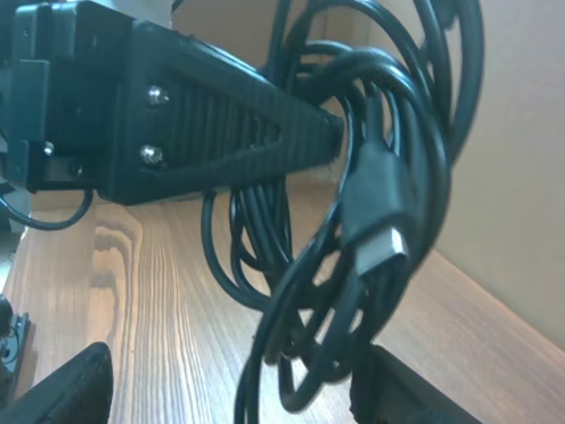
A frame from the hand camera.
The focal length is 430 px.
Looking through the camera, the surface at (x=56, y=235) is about 84 cm away.
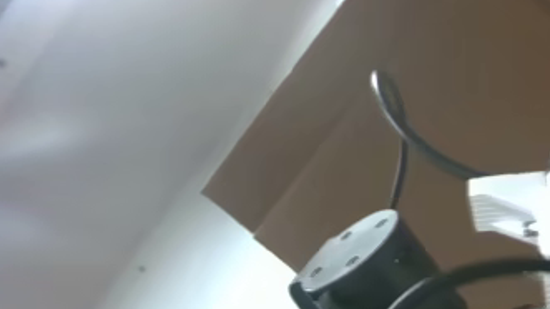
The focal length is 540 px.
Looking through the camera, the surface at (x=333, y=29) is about 103 cm away.
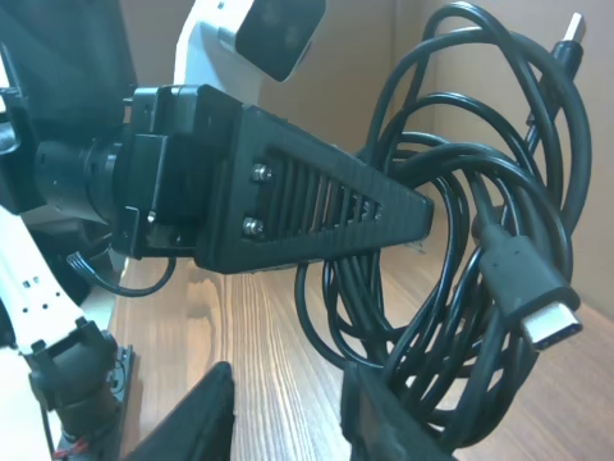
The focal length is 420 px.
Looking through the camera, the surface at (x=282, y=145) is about 16 cm away.
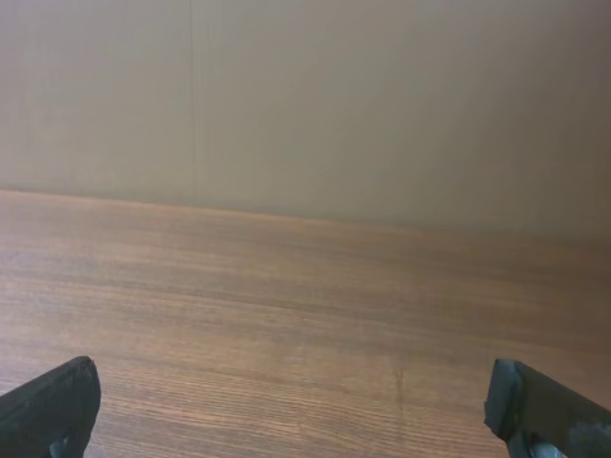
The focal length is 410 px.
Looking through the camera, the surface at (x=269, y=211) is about 66 cm away.
